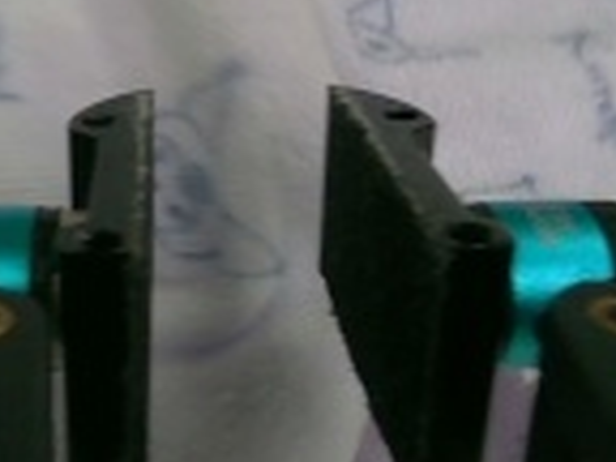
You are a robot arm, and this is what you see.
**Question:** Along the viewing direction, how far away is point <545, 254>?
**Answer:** Somewhere near 8.4 centimeters.

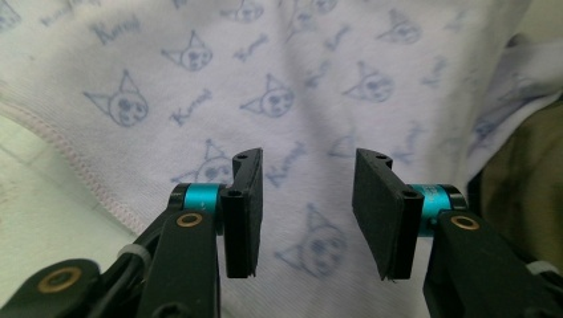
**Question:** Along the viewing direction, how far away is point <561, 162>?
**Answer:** Somewhere near 20.1 centimeters.

